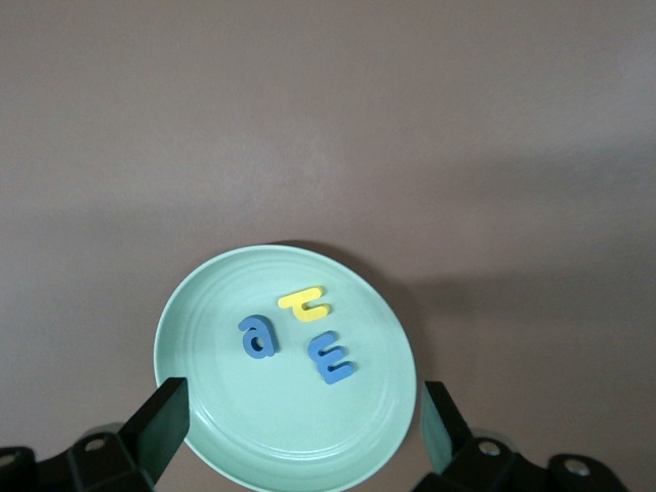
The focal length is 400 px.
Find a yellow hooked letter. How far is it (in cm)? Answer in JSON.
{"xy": [303, 301], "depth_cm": 29.3}
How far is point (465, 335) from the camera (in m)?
0.289
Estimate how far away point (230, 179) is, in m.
0.299
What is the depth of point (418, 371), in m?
0.300
